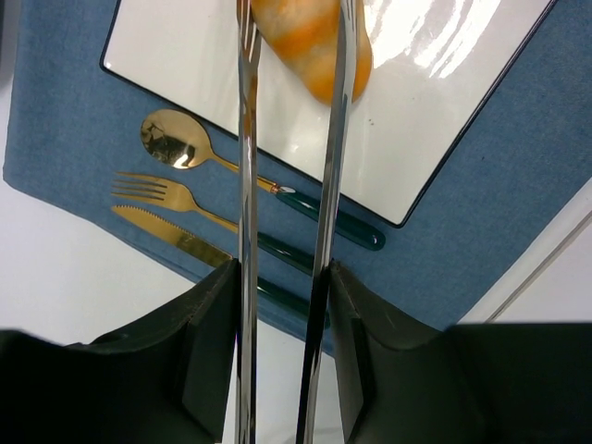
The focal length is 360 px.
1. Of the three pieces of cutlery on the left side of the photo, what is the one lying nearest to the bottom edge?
It is a table knife.
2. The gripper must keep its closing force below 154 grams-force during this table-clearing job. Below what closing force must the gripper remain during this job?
154 grams-force
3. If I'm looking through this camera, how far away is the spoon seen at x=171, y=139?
Its depth is about 0.246 meters.
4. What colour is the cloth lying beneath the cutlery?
The cloth is blue.
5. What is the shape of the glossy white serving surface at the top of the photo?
Rectangular with rounded corners
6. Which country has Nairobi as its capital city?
Kenya
